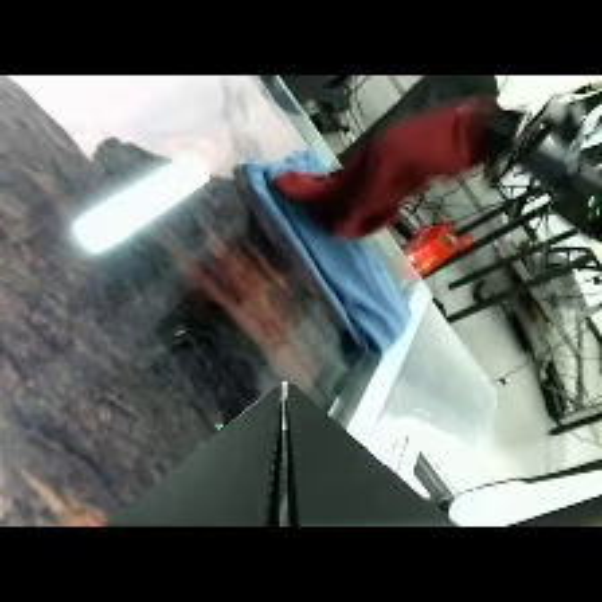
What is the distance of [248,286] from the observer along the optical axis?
2.690 ft

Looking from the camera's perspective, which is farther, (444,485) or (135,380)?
(444,485)

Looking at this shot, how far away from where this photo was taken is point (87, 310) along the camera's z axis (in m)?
0.621

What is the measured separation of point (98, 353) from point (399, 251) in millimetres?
702

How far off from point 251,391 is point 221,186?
0.955 feet

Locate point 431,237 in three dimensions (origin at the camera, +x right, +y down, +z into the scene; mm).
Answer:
(584, -286, 2505)

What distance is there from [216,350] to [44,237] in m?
0.220

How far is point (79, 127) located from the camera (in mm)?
721

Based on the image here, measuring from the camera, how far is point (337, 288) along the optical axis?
95.5 cm

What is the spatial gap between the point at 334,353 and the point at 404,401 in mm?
150

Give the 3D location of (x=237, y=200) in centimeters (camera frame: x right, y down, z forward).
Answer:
(-5.9, -15.2, 88.3)

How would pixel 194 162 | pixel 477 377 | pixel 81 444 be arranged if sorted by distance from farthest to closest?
pixel 477 377 > pixel 194 162 > pixel 81 444

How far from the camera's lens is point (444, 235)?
98.17 inches

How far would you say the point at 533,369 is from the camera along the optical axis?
11.601ft

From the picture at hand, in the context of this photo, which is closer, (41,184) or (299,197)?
(41,184)

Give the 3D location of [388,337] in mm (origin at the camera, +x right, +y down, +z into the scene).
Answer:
(160, 38, 959)

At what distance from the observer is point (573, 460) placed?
3397 millimetres

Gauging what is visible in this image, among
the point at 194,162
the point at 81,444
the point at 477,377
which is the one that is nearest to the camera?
the point at 81,444

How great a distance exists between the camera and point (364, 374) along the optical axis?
3.069ft

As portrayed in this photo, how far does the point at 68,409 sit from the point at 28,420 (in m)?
0.039

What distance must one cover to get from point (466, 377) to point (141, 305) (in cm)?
69.9

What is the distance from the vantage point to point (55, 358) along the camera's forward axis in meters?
0.574

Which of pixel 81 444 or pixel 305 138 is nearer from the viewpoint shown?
pixel 81 444
